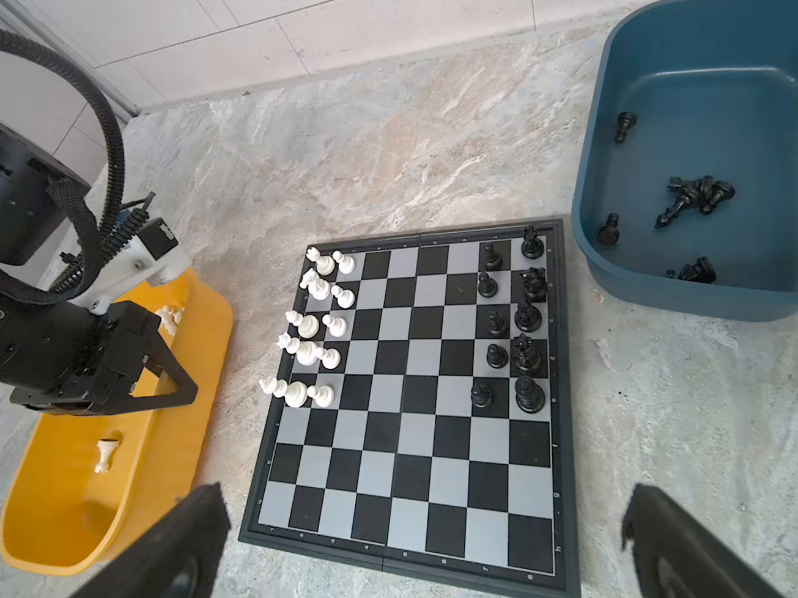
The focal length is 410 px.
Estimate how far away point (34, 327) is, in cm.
24.7
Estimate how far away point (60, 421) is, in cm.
39.3
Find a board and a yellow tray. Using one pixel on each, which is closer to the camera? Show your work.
Board: at (405, 482), depth ≈ 29.7 cm
Yellow tray: at (75, 515), depth ≈ 37.9 cm
Comparison: 29.7 < 37.9
Closer: board
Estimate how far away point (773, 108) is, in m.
0.34
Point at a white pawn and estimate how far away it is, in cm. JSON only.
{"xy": [307, 324], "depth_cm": 37.4}
